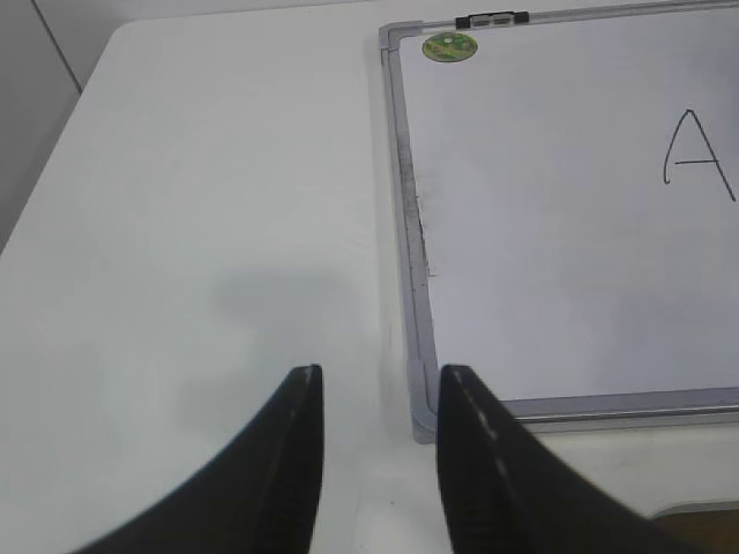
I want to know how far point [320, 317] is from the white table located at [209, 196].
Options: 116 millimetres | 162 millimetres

162 millimetres

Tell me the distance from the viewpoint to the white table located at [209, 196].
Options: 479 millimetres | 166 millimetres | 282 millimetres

479 millimetres

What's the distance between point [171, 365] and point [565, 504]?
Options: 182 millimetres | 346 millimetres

346 millimetres

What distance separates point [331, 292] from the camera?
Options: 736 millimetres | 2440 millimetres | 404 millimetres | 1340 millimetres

404 millimetres

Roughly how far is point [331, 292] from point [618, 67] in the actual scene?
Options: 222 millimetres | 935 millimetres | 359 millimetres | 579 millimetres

359 millimetres

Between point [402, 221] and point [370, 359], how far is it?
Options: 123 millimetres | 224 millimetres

123 millimetres

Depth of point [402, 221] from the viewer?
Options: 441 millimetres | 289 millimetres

441 millimetres

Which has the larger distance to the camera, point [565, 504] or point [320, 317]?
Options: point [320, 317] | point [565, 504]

point [320, 317]

